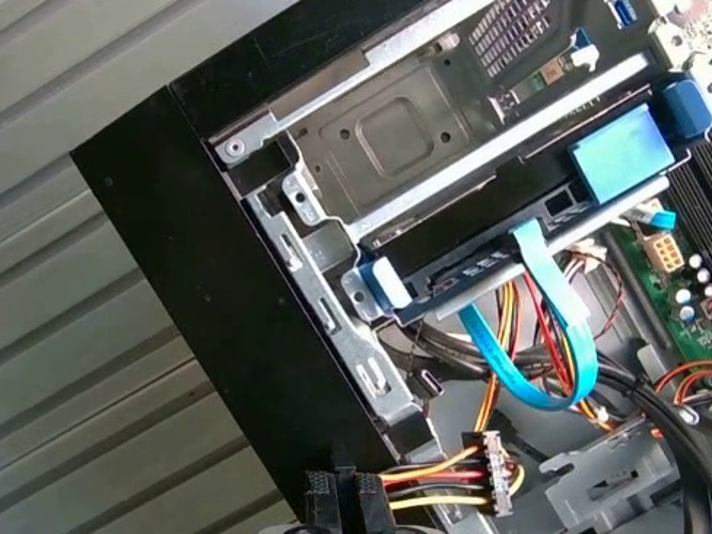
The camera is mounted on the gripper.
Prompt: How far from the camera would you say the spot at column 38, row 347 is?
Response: approx. 33.4 centimetres

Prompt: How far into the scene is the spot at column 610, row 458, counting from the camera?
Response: approx. 29.1 centimetres

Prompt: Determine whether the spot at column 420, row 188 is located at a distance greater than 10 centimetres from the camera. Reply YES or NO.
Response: YES

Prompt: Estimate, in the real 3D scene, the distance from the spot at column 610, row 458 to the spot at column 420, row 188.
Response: approx. 19.2 centimetres

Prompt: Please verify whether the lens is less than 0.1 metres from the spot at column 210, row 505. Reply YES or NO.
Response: NO

